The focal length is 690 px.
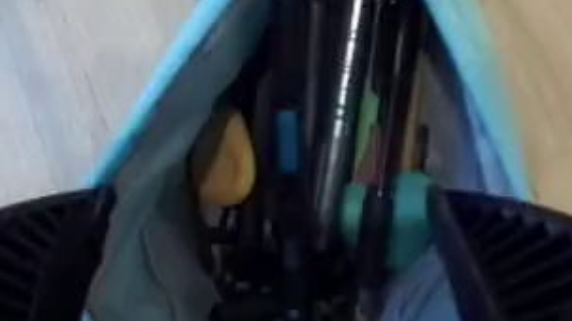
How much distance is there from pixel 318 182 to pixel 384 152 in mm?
27

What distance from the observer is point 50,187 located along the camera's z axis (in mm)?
305

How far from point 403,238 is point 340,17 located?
8.4 centimetres

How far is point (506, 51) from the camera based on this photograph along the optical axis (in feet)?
0.934

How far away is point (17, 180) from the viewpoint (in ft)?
1.007

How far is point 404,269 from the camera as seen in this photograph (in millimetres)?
256

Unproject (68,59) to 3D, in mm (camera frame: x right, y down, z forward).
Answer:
(-97, -45, 305)

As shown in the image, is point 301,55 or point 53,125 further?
point 53,125

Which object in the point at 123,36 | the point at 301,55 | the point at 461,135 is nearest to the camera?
the point at 301,55

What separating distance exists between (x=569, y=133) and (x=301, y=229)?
4.64 inches

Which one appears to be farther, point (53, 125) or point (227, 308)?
point (53, 125)

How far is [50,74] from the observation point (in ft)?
1.005

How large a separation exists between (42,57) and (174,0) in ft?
0.215

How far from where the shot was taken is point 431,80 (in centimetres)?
28.4

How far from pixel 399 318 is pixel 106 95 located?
158mm

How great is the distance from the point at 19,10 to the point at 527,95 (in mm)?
224

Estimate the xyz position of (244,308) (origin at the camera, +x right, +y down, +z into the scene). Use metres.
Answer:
(-0.016, 0.056, 0.261)

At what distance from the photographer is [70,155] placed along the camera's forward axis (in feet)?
0.999

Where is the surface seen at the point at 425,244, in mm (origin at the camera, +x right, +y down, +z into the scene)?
(51, 31, 257)

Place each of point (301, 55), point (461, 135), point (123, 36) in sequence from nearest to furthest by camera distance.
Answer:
1. point (301, 55)
2. point (461, 135)
3. point (123, 36)

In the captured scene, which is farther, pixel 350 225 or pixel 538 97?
pixel 538 97

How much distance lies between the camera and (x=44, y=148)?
1.003ft

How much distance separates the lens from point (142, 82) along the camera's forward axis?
302mm
